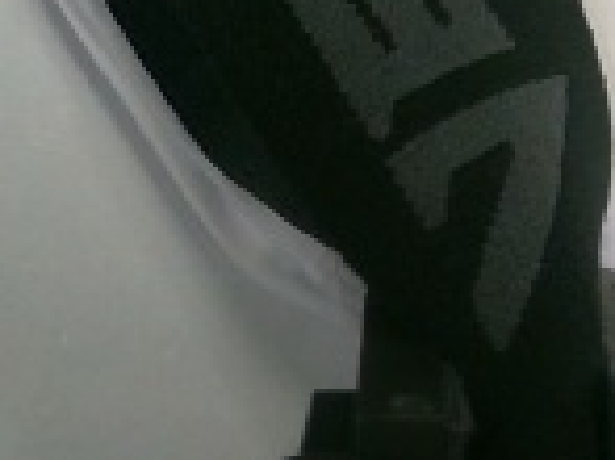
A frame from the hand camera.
What's the depth of the surface at (x=123, y=416) in this frame? Answer in centimeters.
11.3 cm.
Camera distance of the surface at (x=453, y=236)? Answer in centimeters.
I'd say 8.0 cm.
What's the distance from my viewpoint to the surface at (x=499, y=198)? Answer in centimeters.
Roughly 8.0 cm from the viewpoint.
